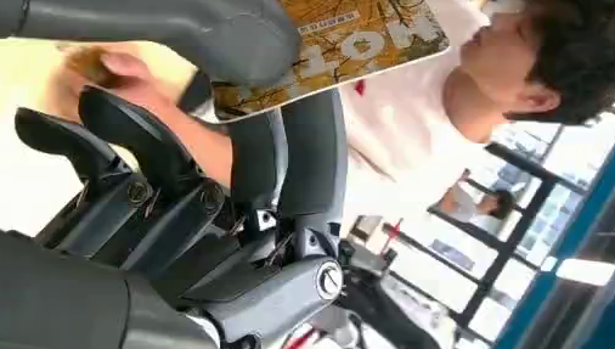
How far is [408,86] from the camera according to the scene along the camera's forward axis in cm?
87.3

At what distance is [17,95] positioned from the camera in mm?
463

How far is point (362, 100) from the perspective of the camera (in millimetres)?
887

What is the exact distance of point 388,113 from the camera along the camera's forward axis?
2.888 feet

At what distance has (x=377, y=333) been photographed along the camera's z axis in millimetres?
1821

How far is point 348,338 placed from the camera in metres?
1.81

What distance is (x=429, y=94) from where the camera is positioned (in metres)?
0.87
